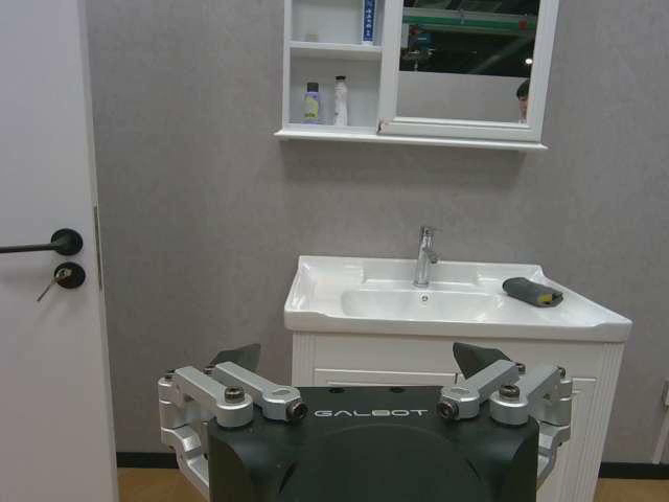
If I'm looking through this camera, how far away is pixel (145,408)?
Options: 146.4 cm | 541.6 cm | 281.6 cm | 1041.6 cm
146.4 cm
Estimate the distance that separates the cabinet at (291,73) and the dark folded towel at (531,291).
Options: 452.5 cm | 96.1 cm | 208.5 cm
96.1 cm
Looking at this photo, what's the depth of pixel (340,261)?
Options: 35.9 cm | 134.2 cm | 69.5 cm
134.2 cm
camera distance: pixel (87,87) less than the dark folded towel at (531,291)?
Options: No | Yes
Yes
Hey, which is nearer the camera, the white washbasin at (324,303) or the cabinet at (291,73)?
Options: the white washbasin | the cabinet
the white washbasin
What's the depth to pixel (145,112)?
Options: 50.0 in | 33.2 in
50.0 in
